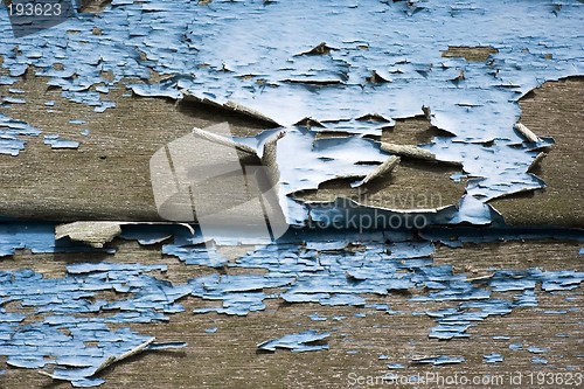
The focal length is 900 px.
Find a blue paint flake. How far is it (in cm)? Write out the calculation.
Pixel: (297, 342)
Edges: (257, 346), (329, 334)
Span in the image = sqrt((329 - 257)**2 + (346 - 334)**2) = 73 px
Actual span ~ 3.6 cm
Distance = focal length * actual span / span in the image = 900 * 3.6 / 73 = 44.4 cm
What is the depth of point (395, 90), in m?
0.454
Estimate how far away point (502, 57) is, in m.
0.457
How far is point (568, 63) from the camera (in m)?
0.457
